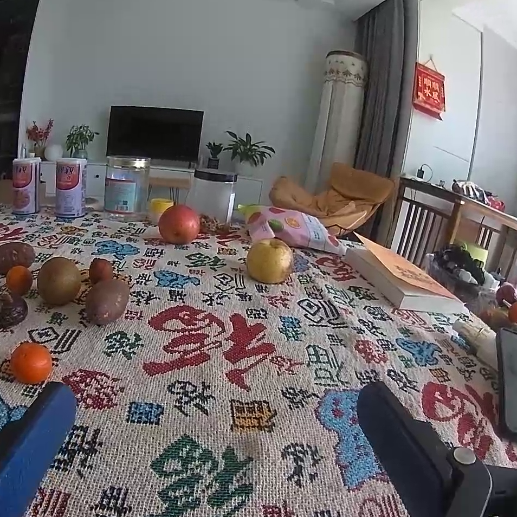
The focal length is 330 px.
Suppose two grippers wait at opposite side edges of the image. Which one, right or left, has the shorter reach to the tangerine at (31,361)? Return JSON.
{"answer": "left"}
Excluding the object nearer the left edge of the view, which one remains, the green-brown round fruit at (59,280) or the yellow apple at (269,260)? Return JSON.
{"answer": "the yellow apple"}
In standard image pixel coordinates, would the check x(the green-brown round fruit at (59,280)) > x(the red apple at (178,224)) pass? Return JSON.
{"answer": "no"}
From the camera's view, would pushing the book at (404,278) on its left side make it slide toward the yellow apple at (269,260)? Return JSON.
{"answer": "no"}
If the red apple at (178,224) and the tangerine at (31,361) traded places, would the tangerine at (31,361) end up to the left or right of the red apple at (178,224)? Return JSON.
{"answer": "right"}
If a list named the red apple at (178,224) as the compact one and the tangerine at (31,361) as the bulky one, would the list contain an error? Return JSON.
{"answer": "yes"}
